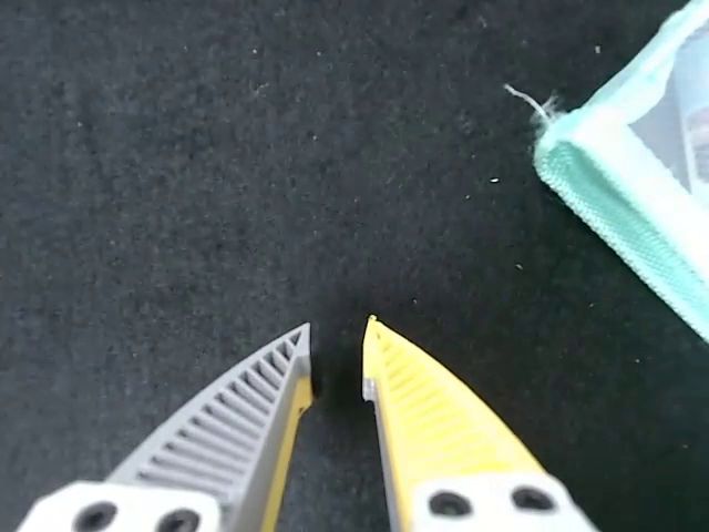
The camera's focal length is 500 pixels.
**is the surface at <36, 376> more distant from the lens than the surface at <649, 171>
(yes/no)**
yes

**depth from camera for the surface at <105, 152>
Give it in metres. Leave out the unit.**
0.137

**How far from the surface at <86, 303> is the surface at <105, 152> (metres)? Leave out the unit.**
0.041

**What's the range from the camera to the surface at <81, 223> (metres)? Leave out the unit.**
0.136

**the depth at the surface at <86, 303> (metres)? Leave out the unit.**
0.134

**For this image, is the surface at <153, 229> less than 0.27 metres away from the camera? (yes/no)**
yes

